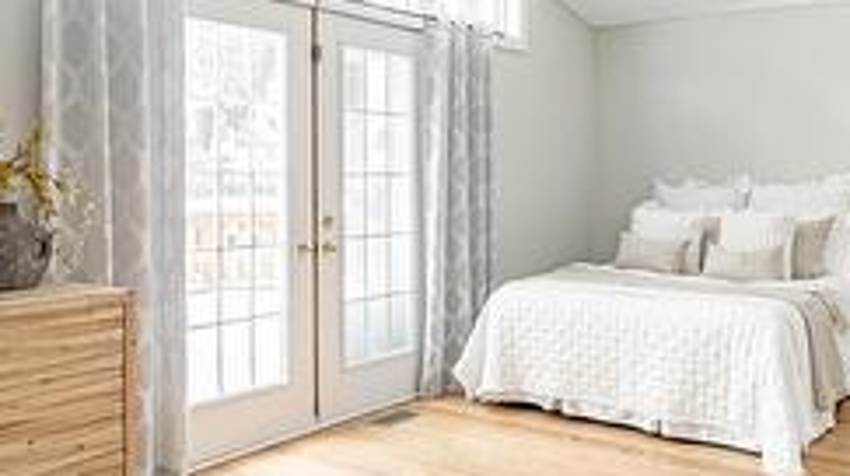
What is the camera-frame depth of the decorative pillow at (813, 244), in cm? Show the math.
Opposite edges: (816, 218), (808, 279)
True size parallel to the image plane ≈ 37.1 cm
Size in the image = √((816 - 808)² + (279 - 218)²) = 62 px
Focal length ≈ 870 px
Distance = focal length · true size / size in the image = 870 · 37.1 / 62 = 520.6 cm
